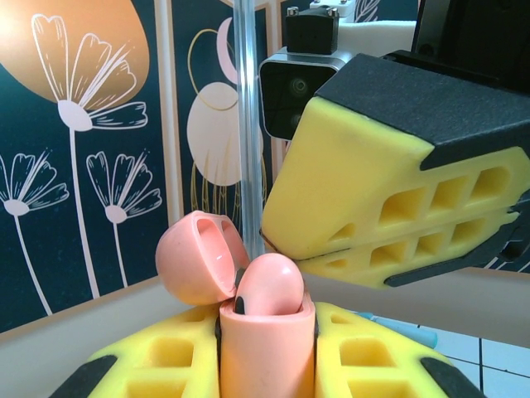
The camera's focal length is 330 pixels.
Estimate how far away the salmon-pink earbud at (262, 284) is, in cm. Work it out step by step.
Physical span ≈ 1.5 cm
Edges: (239, 284), (303, 284)
Span in pixels = 303 - 239 = 64 px
Distance = focal length * physical span / span in pixels = 330 * 1.5 / 64 = 7.7 cm
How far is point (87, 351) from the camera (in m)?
0.53
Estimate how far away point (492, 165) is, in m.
0.07
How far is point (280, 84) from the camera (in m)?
0.16
